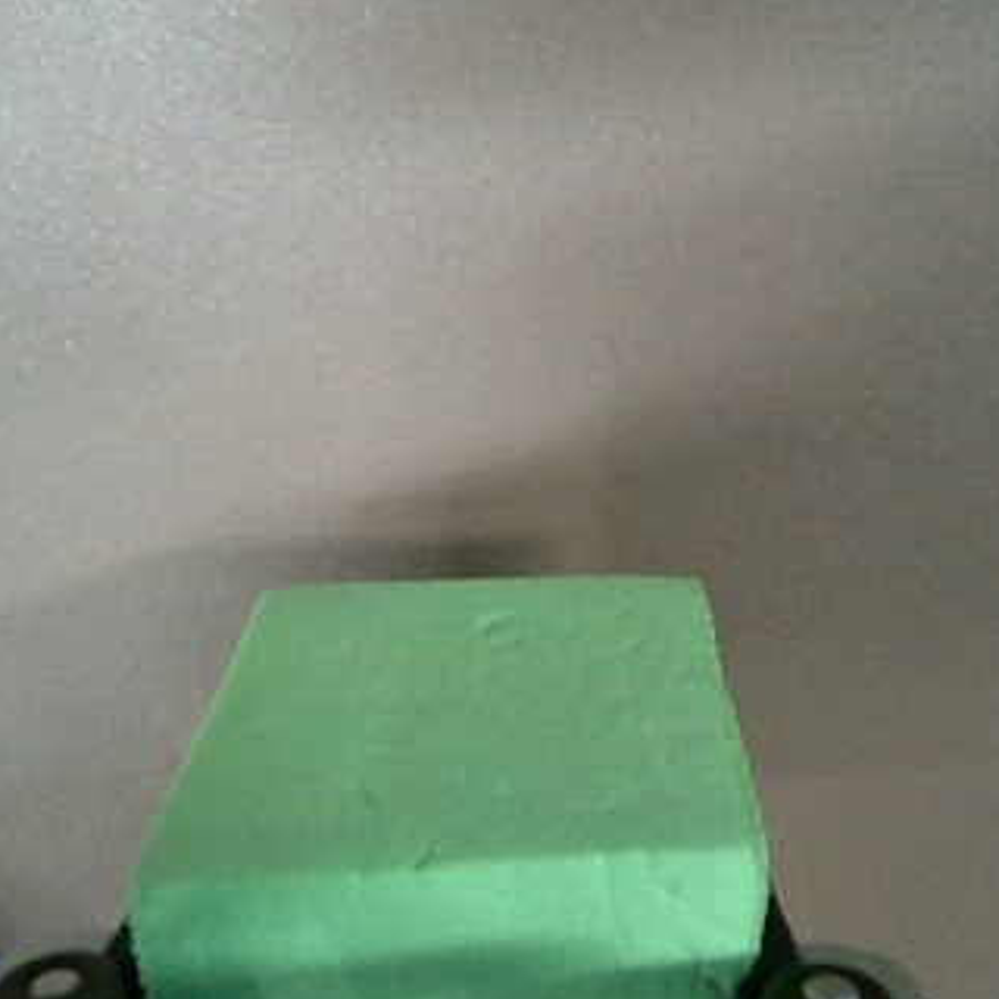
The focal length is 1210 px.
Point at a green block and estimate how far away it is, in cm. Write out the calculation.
Location: (454, 891)
Endpoints: (135, 883), (766, 883)
Apparent size = 766 − 135 = 631 px
True size ≈ 5.9 cm
Distance from the camera = focal length × true size / apparent size = 1210 × 5.9 / 631 = 11.3 cm
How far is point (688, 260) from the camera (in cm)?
18.6
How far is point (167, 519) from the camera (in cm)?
20.0
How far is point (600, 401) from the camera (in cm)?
19.4
